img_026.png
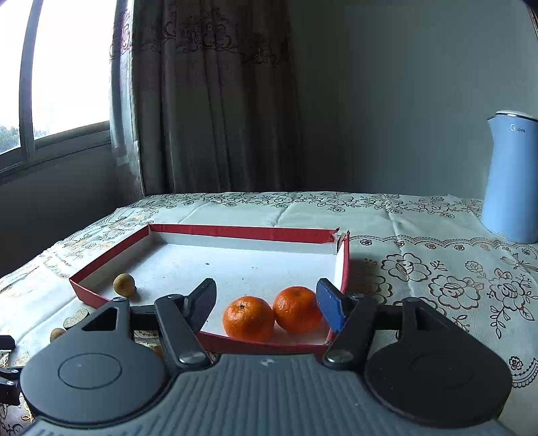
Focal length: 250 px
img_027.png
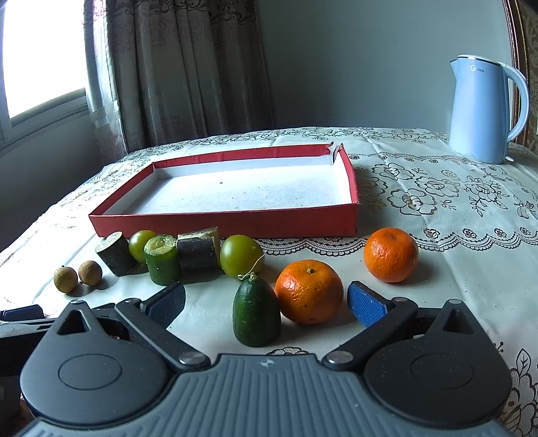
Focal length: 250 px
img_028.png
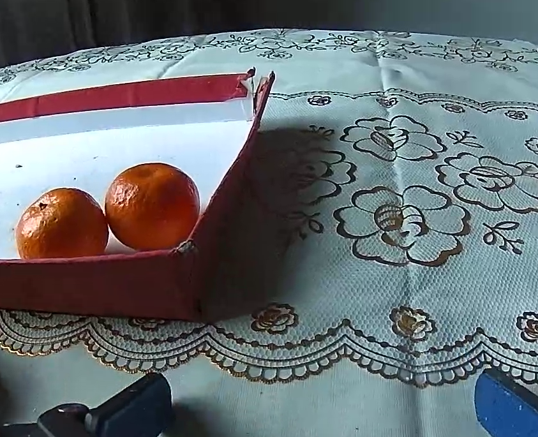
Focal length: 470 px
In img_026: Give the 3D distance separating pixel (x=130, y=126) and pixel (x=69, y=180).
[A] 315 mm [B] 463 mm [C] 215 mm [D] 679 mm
[A] 315 mm
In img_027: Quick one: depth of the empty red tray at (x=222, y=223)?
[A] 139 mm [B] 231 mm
[B] 231 mm
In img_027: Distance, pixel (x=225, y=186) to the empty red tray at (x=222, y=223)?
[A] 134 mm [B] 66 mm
[A] 134 mm
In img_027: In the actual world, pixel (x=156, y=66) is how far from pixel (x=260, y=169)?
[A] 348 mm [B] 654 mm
[B] 654 mm
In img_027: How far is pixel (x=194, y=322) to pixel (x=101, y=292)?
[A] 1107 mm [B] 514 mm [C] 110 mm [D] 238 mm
[C] 110 mm
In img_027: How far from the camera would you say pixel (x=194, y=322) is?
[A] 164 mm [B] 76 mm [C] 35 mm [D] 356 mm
[A] 164 mm
